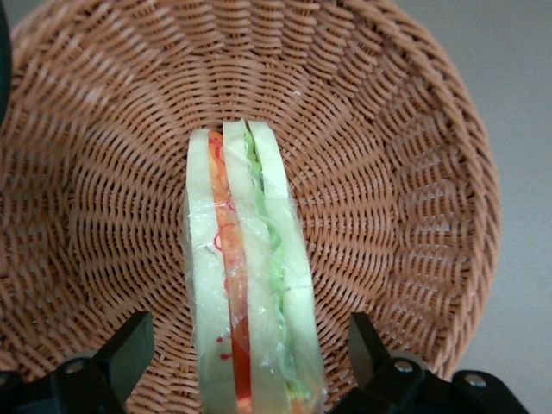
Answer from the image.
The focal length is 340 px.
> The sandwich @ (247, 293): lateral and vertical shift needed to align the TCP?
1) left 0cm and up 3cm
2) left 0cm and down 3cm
1
